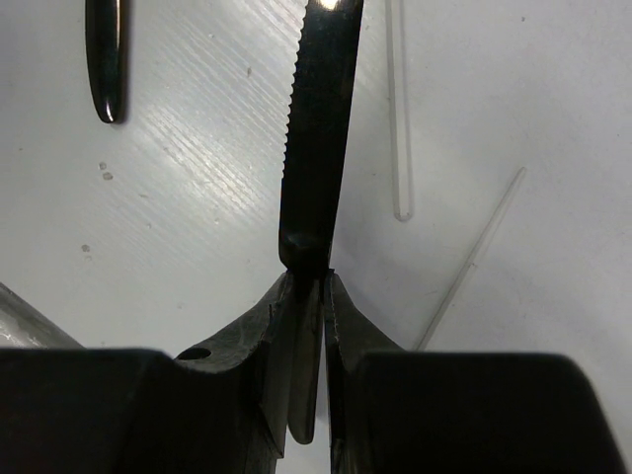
Q1. How far is the spot at pixel (570, 192) from me, looking through this camera?
A1. 7.0 inches.

Q2. Would you say the spot at pixel (300, 308) sits under 2.5 inches away from the camera? (Y/N)
A2. N.

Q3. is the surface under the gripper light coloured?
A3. Yes, it's a whitish grey surface.

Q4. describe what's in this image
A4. A dark gripper holds a shiny serrated knife over a pale surface, with a couple of thin clear sticks and parts of other shiny items around it.

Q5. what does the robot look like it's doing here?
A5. picking up or moving a knife

Q6. What's the distance to the black serrated knife at (318, 128) from the camera position?
A6. 4.7 inches.

